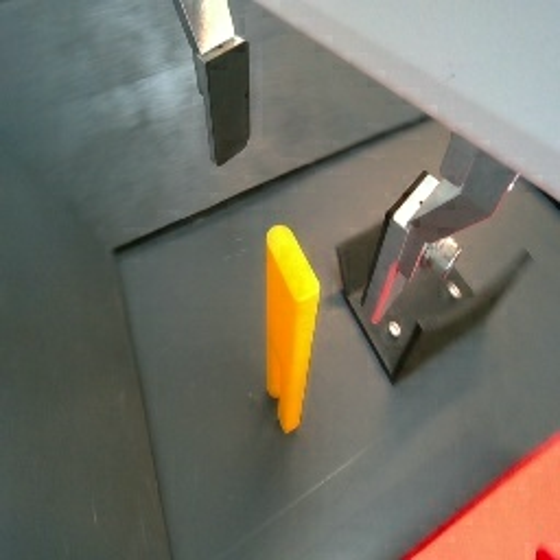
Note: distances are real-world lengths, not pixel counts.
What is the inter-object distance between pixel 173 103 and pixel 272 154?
119 mm

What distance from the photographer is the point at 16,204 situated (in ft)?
0.980

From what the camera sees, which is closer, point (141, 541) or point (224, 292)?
point (141, 541)

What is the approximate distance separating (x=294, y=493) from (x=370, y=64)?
25.0cm

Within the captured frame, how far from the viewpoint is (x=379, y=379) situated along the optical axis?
31.1cm

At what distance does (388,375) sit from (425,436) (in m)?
0.048

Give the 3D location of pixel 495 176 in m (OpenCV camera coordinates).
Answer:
(0.052, -0.019, 0.080)

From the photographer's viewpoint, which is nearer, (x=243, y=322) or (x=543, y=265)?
(x=243, y=322)

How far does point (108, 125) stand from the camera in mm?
356

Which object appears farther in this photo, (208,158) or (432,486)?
(208,158)

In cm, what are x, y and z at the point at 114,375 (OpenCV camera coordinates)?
(-13.3, 5.9, 28.6)

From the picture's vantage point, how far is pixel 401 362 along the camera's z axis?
28.6 cm

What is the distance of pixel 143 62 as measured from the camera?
14.28 inches

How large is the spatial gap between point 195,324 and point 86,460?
0.131 metres

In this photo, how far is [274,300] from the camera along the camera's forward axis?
206 millimetres

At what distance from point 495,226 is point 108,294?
1.407 feet

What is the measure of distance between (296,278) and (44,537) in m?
0.181

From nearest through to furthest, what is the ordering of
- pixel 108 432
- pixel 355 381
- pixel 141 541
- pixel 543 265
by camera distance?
1. pixel 141 541
2. pixel 108 432
3. pixel 355 381
4. pixel 543 265

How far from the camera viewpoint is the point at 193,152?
385 millimetres

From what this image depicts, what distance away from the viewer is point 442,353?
0.323 metres

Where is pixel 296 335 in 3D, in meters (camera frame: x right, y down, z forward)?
(0.013, 0.022, 0.189)

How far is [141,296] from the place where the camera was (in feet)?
1.150

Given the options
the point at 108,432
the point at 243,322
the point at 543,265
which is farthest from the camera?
the point at 543,265
